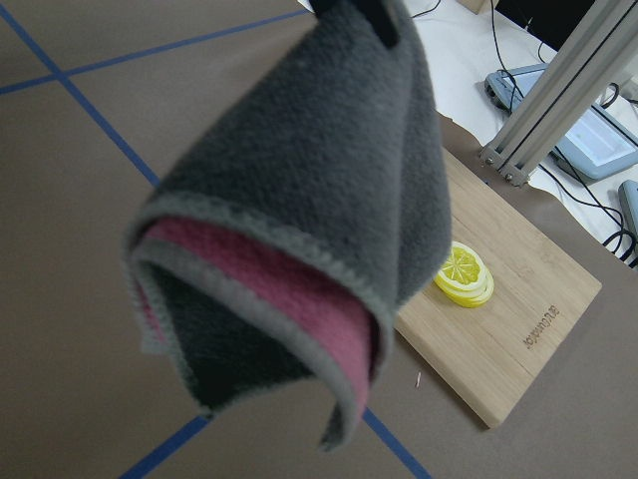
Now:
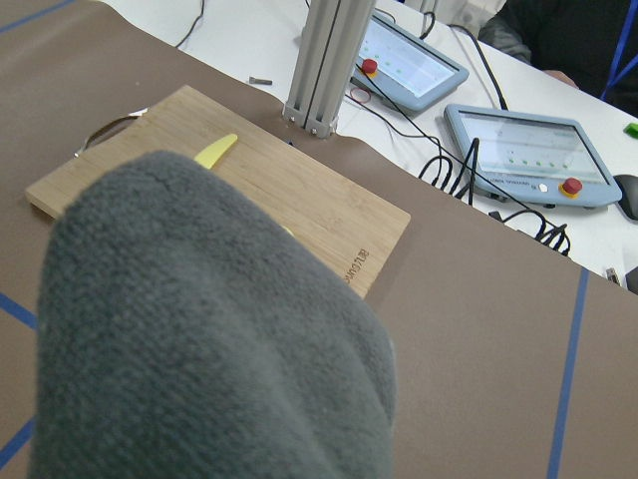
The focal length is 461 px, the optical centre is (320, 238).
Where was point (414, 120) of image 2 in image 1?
[589, 187]
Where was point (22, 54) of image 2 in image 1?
[260, 51]
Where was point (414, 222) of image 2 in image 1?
[602, 292]
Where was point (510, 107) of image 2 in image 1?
out of view
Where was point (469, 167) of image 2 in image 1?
out of view
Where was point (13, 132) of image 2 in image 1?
hidden
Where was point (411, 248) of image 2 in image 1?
[596, 318]
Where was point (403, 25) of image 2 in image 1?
hidden
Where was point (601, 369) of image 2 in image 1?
out of view
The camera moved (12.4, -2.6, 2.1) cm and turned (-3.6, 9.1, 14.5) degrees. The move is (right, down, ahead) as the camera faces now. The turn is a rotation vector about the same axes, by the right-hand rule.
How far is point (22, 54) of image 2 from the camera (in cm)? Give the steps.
Match in image 1: (260, 51)
Lens distortion: small
Corrected for the turn = (260, 51) rotated by (3.6, -9.1, -14.5) degrees = (128, 40)
Disparity in x = 128 - 22 = 106 px
Pixels from centre = 128 - 320 = -192 px
Depth = (focal length × move right - pixels from centre × move ahead) / disparity = (461 × 12.4 - (-192) × 2.1) / 106 = (5716.4 - (-403.2)) / 106 = 6119.6 / 106 = 57.7 cm
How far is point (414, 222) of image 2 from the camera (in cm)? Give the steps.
Match in image 1: (602, 292)
Lens distortion: small
Corrected for the turn = (602, 292) rotated by (3.6, -9.1, -14.5) degrees = (511, 202)
Disparity in x = 511 - 414 = 97 px
Pixels from centre = 511 - 320 = 191 px
Depth = (focal length × move right - pixels from centre × move ahead) / disparity = (461 × 12.4 - 191 × 2.1) / 97 = (5716.4 - 401.1) / 97 = 5315.3 / 97 = 54.8 cm
